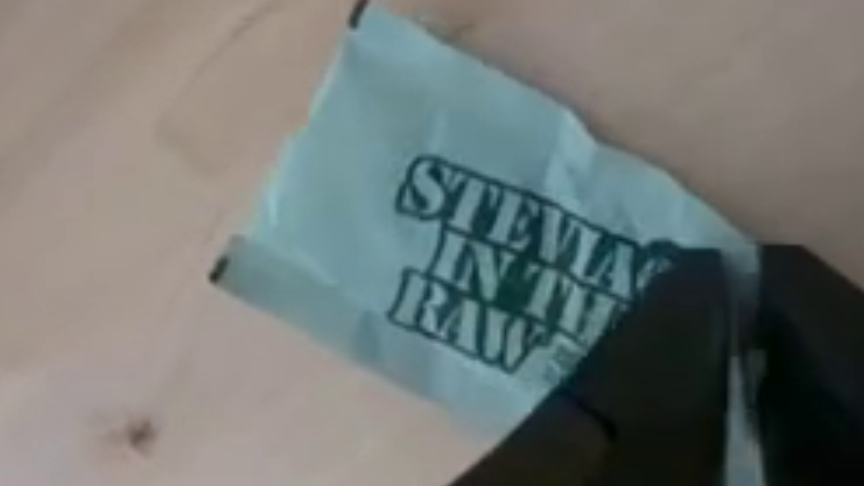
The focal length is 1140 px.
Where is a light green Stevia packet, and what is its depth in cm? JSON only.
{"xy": [459, 236], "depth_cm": 10.3}
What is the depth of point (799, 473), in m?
0.084
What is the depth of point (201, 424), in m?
0.120
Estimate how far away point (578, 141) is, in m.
0.101
